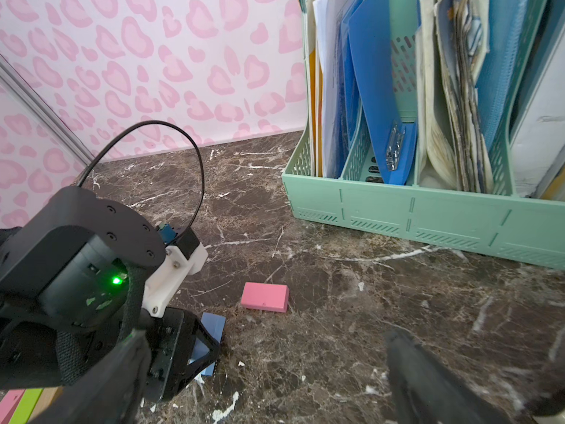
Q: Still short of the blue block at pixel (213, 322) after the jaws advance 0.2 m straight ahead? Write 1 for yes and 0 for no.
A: 0
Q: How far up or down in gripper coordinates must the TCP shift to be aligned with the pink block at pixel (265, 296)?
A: down: 0.157 m
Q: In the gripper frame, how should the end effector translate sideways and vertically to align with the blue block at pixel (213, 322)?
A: left: 0.071 m and down: 0.187 m
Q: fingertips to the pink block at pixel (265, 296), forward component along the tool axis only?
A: about 0.176 m
